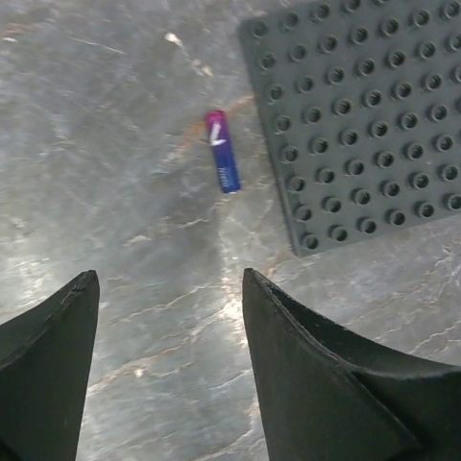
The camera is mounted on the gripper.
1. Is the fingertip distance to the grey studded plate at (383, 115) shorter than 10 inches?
Yes.
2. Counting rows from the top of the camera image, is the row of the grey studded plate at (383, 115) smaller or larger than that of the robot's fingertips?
Smaller.
